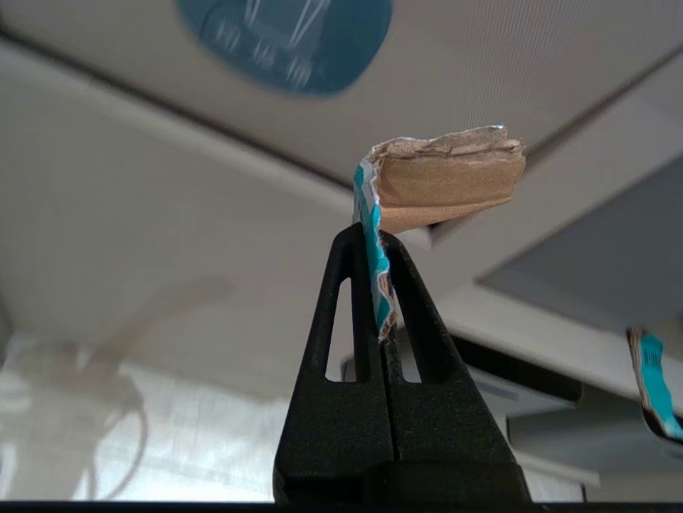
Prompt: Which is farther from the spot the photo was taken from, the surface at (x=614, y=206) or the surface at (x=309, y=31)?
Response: surface at (x=614, y=206)

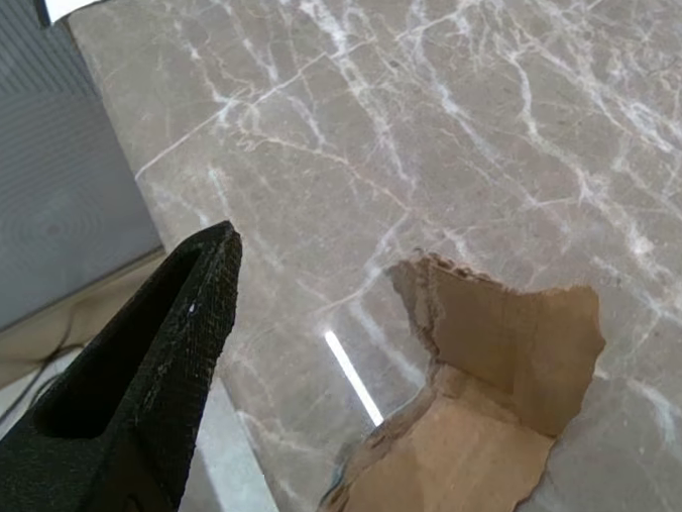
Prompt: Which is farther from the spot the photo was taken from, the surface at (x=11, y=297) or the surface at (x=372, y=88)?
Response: surface at (x=11, y=297)

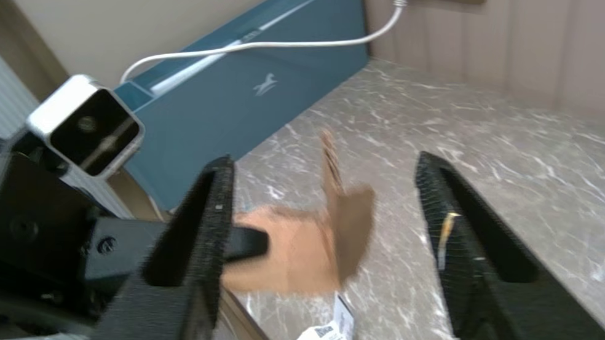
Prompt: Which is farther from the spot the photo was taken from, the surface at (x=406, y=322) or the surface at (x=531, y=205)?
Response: surface at (x=531, y=205)

